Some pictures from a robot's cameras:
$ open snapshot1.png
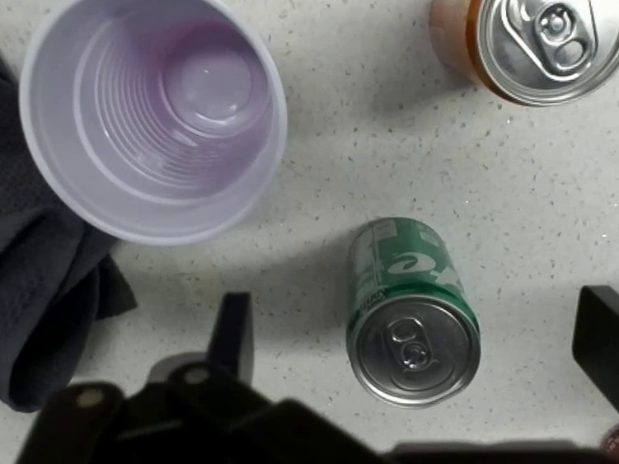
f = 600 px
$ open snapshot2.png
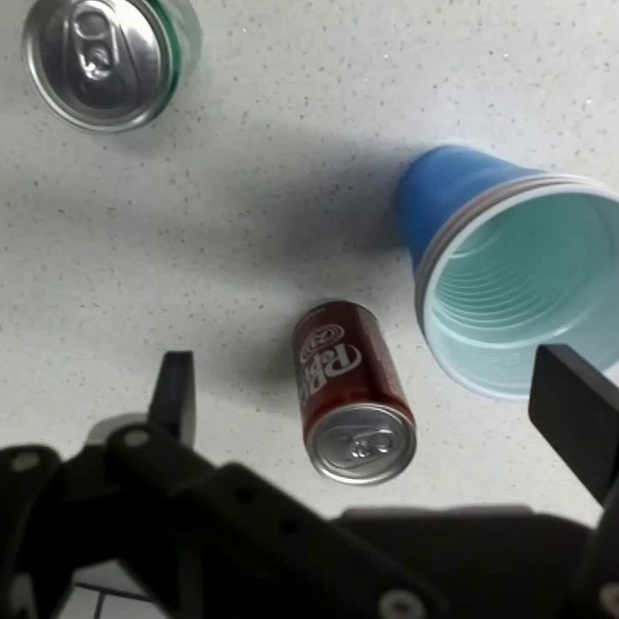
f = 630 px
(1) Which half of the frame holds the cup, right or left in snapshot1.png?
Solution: left
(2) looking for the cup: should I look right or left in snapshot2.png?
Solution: right
